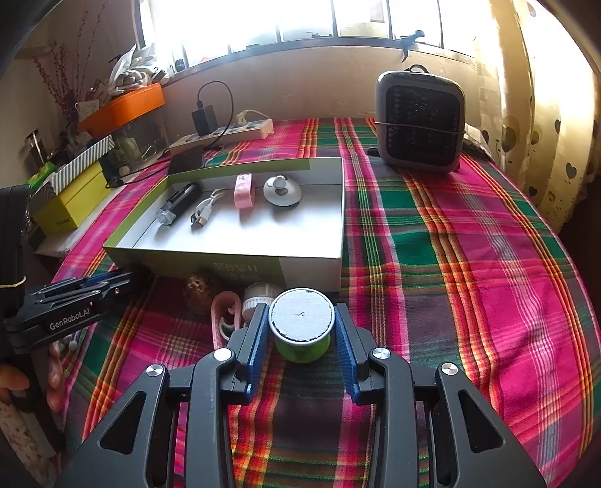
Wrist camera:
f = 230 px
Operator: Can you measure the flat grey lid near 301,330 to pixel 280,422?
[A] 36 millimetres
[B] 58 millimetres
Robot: B
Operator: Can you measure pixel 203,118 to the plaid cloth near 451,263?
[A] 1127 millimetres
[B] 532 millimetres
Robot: B
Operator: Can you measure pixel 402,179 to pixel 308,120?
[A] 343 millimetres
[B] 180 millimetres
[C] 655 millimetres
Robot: A
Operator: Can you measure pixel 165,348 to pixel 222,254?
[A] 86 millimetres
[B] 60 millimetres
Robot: A
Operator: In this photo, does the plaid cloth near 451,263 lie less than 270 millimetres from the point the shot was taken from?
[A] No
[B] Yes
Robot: B
